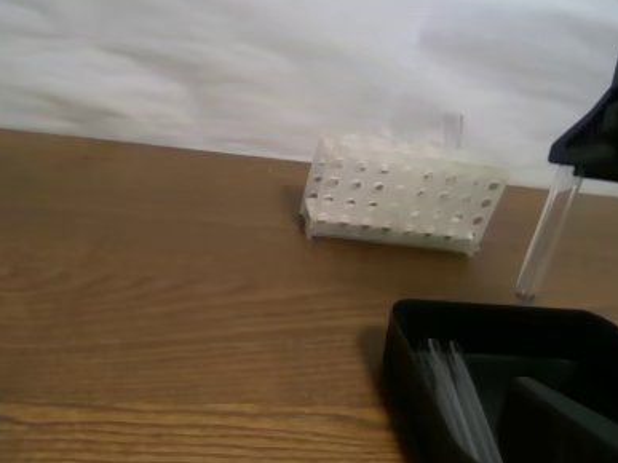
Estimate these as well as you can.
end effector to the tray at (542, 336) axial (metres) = 0.25
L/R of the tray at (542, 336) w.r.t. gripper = right
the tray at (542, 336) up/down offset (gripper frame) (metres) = down: 0.18
